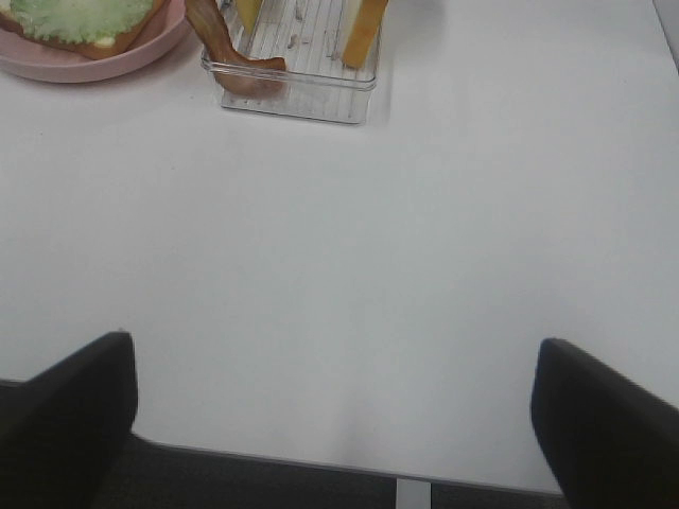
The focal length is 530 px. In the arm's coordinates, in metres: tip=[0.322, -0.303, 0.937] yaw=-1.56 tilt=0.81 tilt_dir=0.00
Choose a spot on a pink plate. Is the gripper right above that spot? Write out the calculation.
Pink plate: pixel (32, 60)
Spot straight below the gripper: (324, 442)
Offset right in the picture ~ -0.240 m
Offset up in the picture ~ 0.292 m
Picture right, in the arm's axes = (cos(yaw), sin(yaw)) = (cos(-1.56), sin(-1.56)) = (0.011, -1.000)
Picture up, in the arm's axes = (-sin(yaw), cos(yaw)) = (1.000, 0.011)
Move = offset right * picture right + offset up * picture up = -0.240 * (0.011, -1.000) + 0.292 * (1.000, 0.011) = (0.289, 0.243) m
New position = tip + move = (0.322, -0.303) + (0.289, 0.243) = (0.611, -0.060) m
Length of the move = sqrt(0.289**2 + 0.243**2) = 0.378 m
Lined up (within 0.02 m)? 0.378 >= 0.02, so no
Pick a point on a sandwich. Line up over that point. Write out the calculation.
Sandwich: pixel (96, 29)
Spot straight below the gripper: (324, 442)
Offset right in the picture ~ -0.186 m
Offset up in the picture ~ 0.310 m
Picture right, in the arm's axes = (cos(yaw), sin(yaw)) = (cos(-1.56), sin(-1.56)) = (0.011, -1.000)
Picture up, in the arm's axes = (-sin(yaw), cos(yaw)) = (1.000, 0.011)
Move = offset right * picture right + offset up * picture up = -0.186 * (0.011, -1.000) + 0.310 * (1.000, 0.011) = (0.308, 0.189) m
New position = tip + move = (0.322, -0.303) + (0.308, 0.189) = (0.630, -0.114) m
Length of the move = sqrt(0.308**2 + 0.189**2) = 0.361 m
Lined up already (within 0.02 m)? 0.361 >= 0.02, so no
